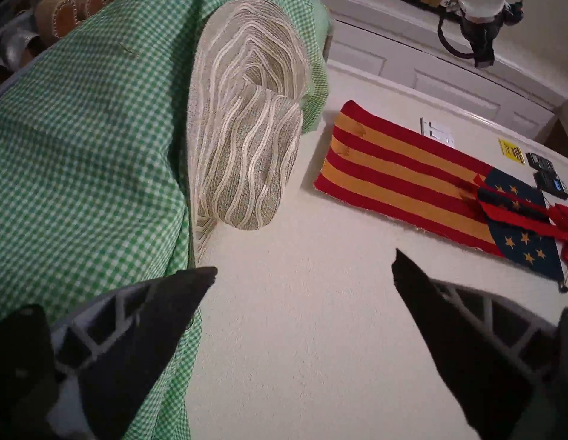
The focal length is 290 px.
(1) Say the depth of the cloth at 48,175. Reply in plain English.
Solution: 19.3 cm, roughly.
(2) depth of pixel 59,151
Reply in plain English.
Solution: Its depth is about 19.4 cm.
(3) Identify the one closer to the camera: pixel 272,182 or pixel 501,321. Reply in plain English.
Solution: Pixel 501,321, I think.
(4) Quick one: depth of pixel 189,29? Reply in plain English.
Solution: Approximately 24.3 cm.
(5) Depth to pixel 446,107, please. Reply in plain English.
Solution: 94.6 cm, roughly.
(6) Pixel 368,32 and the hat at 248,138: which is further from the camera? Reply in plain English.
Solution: pixel 368,32
